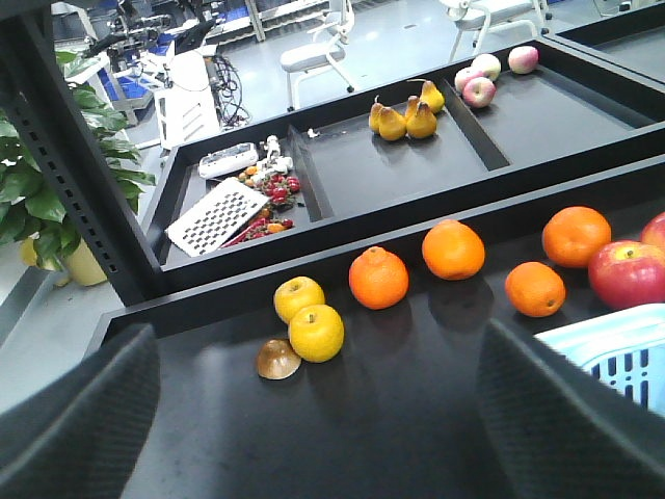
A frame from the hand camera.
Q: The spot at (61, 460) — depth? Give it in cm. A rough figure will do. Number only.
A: 8
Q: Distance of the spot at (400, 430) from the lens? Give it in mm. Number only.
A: 624
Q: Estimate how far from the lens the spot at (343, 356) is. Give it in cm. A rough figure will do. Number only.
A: 75
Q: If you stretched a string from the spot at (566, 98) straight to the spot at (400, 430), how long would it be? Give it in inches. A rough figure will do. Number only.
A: 40
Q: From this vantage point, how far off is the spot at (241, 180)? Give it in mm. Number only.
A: 1341
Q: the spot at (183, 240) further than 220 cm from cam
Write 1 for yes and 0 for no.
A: 0
